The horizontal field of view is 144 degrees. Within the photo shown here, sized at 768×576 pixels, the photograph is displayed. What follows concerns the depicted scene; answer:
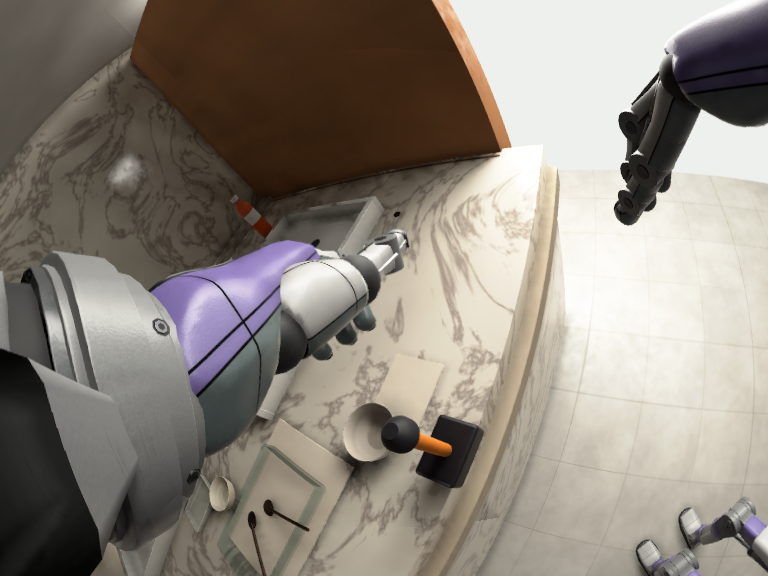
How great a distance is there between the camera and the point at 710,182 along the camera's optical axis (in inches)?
41.04

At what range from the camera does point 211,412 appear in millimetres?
53

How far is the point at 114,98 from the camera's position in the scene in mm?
814

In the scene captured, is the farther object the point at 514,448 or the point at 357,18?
the point at 514,448

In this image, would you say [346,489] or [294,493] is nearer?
[346,489]

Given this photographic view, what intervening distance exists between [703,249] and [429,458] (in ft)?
5.81

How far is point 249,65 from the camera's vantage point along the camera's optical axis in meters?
0.77

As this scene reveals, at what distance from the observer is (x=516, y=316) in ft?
1.63

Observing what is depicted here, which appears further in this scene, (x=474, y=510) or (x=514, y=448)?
(x=514, y=448)

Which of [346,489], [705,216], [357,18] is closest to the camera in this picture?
[346,489]

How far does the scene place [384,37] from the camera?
575mm

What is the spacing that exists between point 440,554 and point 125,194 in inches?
64.26

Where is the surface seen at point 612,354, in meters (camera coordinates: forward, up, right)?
(1.047, -0.289, 0.994)

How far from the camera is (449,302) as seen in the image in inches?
22.20

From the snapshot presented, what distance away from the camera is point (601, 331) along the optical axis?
1130mm

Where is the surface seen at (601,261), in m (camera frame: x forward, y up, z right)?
(1.301, 0.137, 1.128)

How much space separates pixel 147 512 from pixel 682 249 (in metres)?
1.90

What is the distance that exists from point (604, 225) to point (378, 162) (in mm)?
1332

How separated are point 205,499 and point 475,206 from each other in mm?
1010

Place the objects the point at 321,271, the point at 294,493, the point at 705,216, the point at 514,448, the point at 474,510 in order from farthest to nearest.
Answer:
the point at 705,216
the point at 514,448
the point at 294,493
the point at 474,510
the point at 321,271

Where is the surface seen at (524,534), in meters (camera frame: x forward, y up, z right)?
(0.824, -0.959, 0.547)

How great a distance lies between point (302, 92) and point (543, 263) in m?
0.87

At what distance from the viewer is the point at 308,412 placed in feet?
1.90
